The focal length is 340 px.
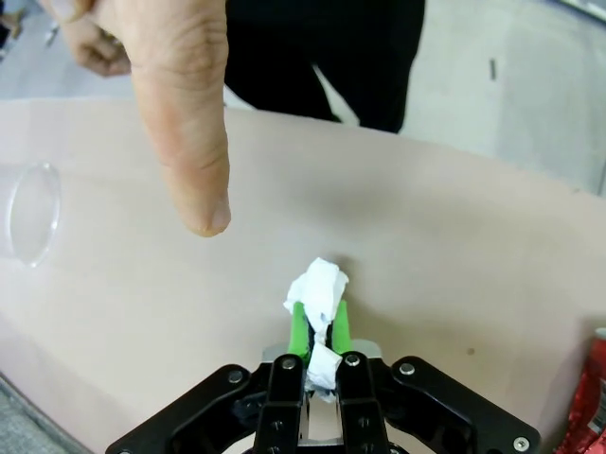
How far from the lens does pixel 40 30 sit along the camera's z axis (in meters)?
1.699

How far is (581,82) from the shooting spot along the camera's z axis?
86.5 centimetres

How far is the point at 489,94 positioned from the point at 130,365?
1.196 meters

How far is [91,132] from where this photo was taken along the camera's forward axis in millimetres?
219

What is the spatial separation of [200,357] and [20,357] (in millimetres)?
210

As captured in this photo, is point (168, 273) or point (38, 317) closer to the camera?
point (168, 273)

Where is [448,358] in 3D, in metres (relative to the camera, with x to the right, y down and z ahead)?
(0.072, 0.061, 0.152)

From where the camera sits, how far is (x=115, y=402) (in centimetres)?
19.5

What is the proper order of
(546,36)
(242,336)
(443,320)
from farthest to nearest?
(546,36) → (242,336) → (443,320)

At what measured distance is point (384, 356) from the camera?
0.160 meters

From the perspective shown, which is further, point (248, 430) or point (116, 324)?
point (116, 324)

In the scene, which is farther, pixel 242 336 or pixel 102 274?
pixel 102 274

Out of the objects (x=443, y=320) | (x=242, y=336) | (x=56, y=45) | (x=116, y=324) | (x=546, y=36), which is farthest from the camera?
(x=56, y=45)

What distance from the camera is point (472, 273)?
0.504ft

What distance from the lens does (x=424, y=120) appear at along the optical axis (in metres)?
1.009

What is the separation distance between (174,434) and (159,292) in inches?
5.05

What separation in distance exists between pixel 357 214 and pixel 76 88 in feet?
6.368

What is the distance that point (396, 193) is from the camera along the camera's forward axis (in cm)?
16.6

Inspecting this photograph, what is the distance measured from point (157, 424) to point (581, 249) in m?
0.201

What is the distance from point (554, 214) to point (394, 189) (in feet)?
0.290

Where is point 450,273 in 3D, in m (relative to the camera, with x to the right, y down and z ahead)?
(0.072, 0.018, 0.156)

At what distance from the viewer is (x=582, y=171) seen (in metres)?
0.867

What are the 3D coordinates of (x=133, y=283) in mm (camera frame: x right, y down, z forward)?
(-104, 29, 197)
